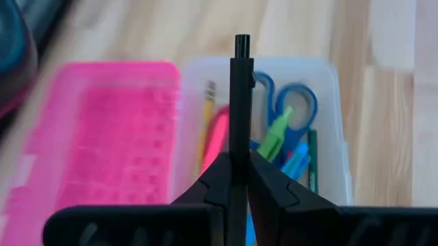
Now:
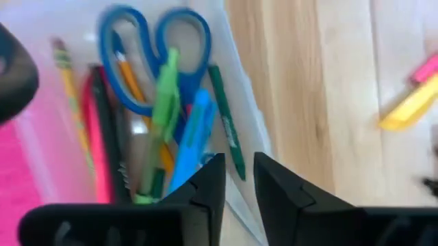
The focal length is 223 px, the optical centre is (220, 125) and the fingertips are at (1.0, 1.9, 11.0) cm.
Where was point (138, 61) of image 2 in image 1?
[259, 110]
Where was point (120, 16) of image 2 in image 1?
[258, 78]
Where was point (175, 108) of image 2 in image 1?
[277, 149]
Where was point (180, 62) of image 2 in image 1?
[288, 120]
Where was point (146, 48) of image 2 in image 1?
[268, 103]
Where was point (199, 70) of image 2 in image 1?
[302, 129]
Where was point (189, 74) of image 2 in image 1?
[294, 130]
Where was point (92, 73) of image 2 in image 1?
[224, 109]
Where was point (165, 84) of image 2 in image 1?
[277, 128]
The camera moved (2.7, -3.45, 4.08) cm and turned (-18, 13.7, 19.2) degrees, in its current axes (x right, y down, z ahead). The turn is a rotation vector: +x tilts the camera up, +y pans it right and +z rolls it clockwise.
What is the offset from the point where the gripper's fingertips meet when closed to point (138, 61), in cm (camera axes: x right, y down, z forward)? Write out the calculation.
Same point in image 1: (259, 110)
Lens distortion: small
Without the rotation = (259, 110) rotated by (18, -13.7, -19.2) degrees = (187, 33)
Shift in x = 187 - 138 = 49 px
Pixels from centre = 187 - 220 = -33 px
Depth = (focal length * move right - pixels from centre * move ahead) / shift = (223 * 2.7 - (-33) * 4.08) / 49 = (602.1 - (-134.64)) / 49 = 736.74 / 49 = 15.0 cm
Right of the camera = (x - centre x) * depth / focal length = (138 - 220) * 15.0 / 223 = -5.5 cm
Down from the camera = (y - centre y) * depth / focal length = (61 - 125) * 15.0 / 223 = -4.3 cm
From the fingertips = (right, down, depth) - fingertips = (-5.5, -4.3, 15.0) - (1.0, 1.9, 11.0) = (-6.5, -6.2, 4.0) cm
If I closed now, would that point be between the fingertips? no
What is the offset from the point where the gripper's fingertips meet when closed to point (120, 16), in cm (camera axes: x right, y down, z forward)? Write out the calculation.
Same point in image 1: (258, 78)
Lens distortion: small
Without the rotation = (258, 78) rotated by (18, -13.7, -19.2) degrees = (174, -4)
Shift in x = 174 - 120 = 54 px
Pixels from centre = 174 - 220 = -46 px
Depth = (focal length * move right - pixels from centre * move ahead) / shift = (223 * 2.7 - (-46) * 4.08) / 54 = (602.1 - (-187.68)) / 54 = 789.78 / 54 = 14.6 cm
Right of the camera = (x - centre x) * depth / focal length = (120 - 220) * 14.6 / 223 = -6.5 cm
Down from the camera = (y - centre y) * depth / focal length = (16 - 125) * 14.6 / 223 = -7.1 cm
From the fingertips = (right, down, depth) - fingertips = (-6.5, -7.1, 14.6) - (1.0, 1.9, 11.0) = (-7.5, -9.0, 3.6) cm
If I closed now, would that point be between the fingertips? no
